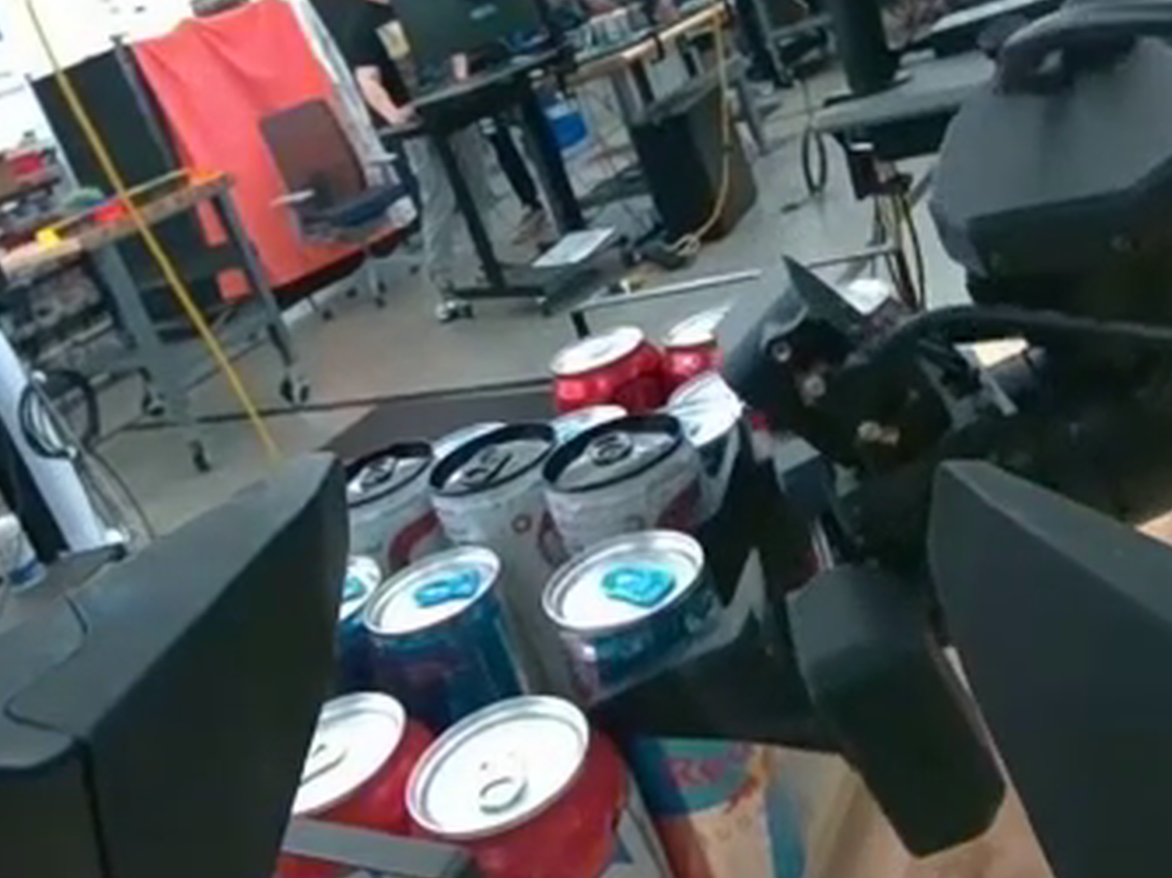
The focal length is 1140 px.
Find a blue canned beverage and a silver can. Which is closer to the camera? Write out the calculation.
Blue canned beverage: pixel (634, 610), depth ≈ 34.0 cm
Silver can: pixel (624, 477), depth ≈ 39.0 cm
Depths: 34.0 < 39.0
Closer: blue canned beverage
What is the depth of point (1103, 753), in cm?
7.8
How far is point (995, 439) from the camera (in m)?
0.299
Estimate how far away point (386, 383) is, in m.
4.361
